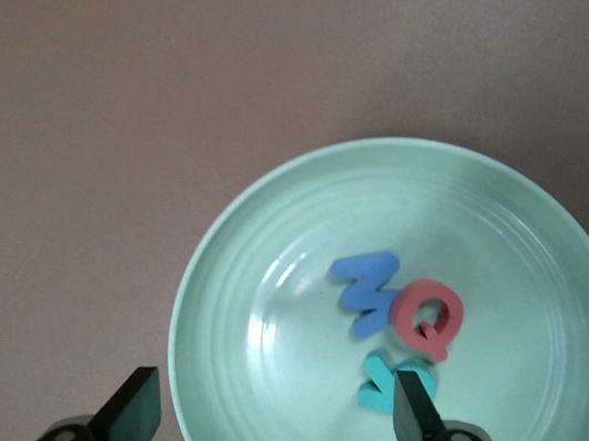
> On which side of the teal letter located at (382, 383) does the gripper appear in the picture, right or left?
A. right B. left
B
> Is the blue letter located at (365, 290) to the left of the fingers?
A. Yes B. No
B
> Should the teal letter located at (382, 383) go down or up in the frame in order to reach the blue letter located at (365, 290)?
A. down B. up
B
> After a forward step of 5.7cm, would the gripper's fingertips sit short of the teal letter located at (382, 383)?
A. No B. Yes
A
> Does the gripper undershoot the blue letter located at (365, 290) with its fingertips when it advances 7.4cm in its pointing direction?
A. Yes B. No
B
